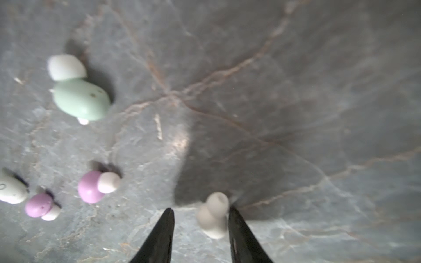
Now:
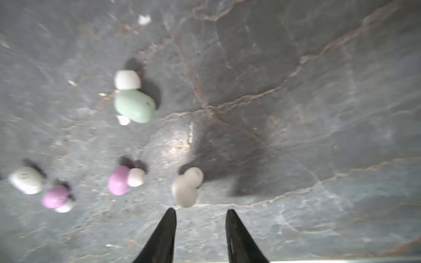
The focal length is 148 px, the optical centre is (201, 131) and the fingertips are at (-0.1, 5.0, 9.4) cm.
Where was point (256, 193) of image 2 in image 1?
[248, 194]
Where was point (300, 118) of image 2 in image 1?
[294, 95]
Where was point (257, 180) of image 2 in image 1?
[247, 179]
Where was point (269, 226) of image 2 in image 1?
[268, 230]
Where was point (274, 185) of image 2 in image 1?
[269, 184]
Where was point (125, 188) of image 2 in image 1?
[98, 195]
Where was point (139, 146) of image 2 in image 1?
[107, 148]
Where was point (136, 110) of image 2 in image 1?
[81, 105]
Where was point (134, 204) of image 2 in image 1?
[118, 209]
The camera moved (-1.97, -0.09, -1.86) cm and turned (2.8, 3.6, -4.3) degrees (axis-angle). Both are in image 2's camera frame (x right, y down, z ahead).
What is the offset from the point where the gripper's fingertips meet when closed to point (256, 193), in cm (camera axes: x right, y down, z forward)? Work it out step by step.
Match in image 1: (248, 194)
Lens distortion: small
Corrected for the turn = (248, 194) rotated by (-2.8, -3.6, 4.3) degrees = (234, 205)
Shift in x = 234 − 256 = -22 px
Pixels from centre = 234 − 201 = 33 px
Depth = (focal length × move right − pixels from centre × move ahead) / shift = (148 × (-1.97) − 33 × (-1.86)) / (-22) = (-291.56 − (-61.38)) / (-22) = -230.18 / (-22) = 10.5 cm
Right of the camera ≈ 3.9 cm
Down from the camera ≈ 4.1 cm
From the fingertips = (right, down, depth) − fingertips = (3.9, 4.1, 10.5) − (-0.1, 5.0, 9.4) = (4.0, -0.9, 1.1) cm
Between the fingers? maybe
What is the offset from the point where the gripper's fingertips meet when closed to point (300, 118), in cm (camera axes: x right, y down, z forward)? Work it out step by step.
Match in image 1: (294, 95)
Lens distortion: small
Corrected for the turn = (294, 95) rotated by (-2.8, -3.6, 4.3) degrees = (283, 110)
Shift in x = 283 − 300 = -17 px
Pixels from centre = 283 − 201 = 82 px
Depth = (focal length × move right − pixels from centre × move ahead) / shift = (148 × (-1.97) − 82 × (-1.86)) / (-17) = (-291.56 − (-152.52)) / (-17) = -139.04 / (-17) = 8.2 cm
Right of the camera = (x − centre x) × depth / focal length = (300 − 201) × 8.2 / 148 = 5.5 cm
Down from the camera = (y − centre y) × depth / focal length = (118 − 131) × 8.2 / 148 = -0.7 cm
From the fingertips = (right, down, depth) − fingertips = (5.5, -0.7, 8.2) − (-0.1, 5.0, 9.4) = (5.6, -5.7, -1.2) cm
Between the fingers? no
